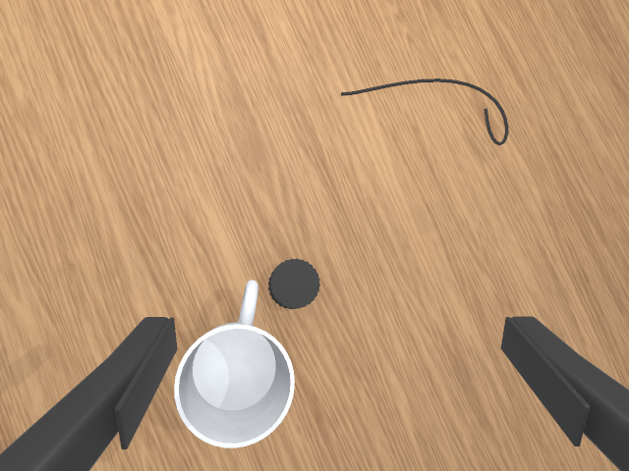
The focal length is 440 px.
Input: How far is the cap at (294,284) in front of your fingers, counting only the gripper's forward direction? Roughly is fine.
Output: 26 centimeters
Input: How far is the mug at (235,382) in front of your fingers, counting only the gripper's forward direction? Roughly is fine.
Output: 23 centimeters
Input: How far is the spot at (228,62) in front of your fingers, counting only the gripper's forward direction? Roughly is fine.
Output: 39 centimeters
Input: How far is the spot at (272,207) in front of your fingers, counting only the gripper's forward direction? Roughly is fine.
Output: 32 centimeters
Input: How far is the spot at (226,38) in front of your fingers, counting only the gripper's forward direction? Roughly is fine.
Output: 40 centimeters
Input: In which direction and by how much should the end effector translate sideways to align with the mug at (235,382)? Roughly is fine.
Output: left by 8 centimeters
